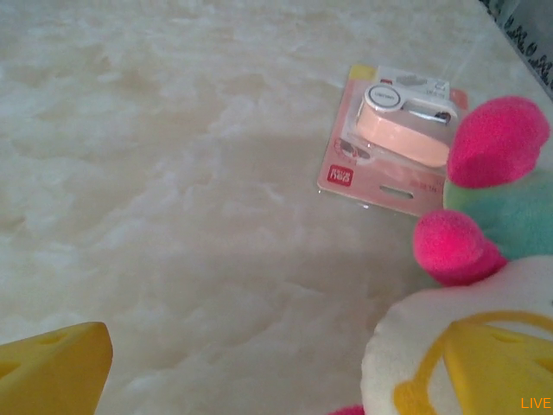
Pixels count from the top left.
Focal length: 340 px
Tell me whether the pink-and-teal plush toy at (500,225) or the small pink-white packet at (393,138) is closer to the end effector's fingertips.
pink-and-teal plush toy
